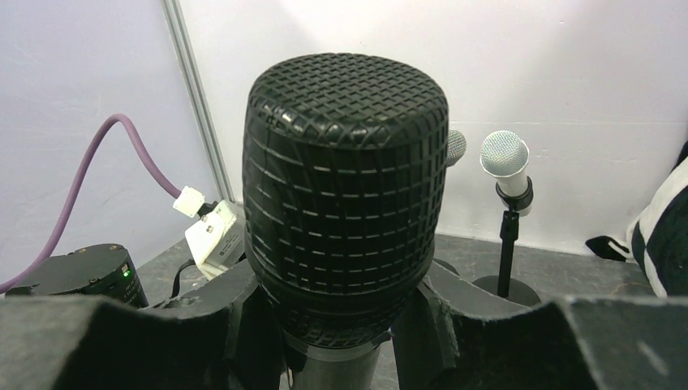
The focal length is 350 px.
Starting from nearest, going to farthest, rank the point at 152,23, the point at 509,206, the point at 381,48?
the point at 509,206
the point at 381,48
the point at 152,23

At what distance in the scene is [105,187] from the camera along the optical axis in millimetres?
781

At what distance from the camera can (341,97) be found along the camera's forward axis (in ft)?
0.21

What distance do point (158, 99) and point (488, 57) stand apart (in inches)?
29.67

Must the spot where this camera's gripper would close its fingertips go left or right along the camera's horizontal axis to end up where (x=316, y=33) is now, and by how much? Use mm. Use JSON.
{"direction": "left", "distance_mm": 53}

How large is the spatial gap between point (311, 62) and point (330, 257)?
0.04 meters

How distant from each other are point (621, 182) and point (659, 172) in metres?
0.05

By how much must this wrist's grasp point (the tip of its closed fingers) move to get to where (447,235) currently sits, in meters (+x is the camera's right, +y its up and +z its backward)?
(0.225, -0.066, -0.595)

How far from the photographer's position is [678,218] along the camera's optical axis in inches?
16.69

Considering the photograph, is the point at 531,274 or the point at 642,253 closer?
the point at 642,253

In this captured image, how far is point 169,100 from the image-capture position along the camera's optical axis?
2.909ft

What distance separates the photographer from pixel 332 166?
0.06m

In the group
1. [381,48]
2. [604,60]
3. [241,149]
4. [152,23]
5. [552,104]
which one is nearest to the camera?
[604,60]

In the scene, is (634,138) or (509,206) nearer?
(509,206)

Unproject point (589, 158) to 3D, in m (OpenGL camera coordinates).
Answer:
(0.423, 0.065, -0.596)

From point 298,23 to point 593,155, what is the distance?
2.012ft

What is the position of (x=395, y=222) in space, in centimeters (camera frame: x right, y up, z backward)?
(1.0, -0.5, -6.7)

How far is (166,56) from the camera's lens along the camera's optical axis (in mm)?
867

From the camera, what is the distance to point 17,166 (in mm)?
644

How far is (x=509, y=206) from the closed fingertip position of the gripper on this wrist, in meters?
0.40

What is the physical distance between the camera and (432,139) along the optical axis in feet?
0.21

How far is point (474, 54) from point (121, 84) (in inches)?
29.45

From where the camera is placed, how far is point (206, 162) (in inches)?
39.84

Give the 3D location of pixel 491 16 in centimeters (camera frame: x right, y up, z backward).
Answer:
(24.6, 29.6, -57.4)

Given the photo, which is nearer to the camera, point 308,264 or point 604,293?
point 308,264

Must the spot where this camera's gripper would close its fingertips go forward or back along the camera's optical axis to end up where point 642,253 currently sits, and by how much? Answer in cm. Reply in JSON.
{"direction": "forward", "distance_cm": 35.4}

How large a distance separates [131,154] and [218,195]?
29.1 centimetres
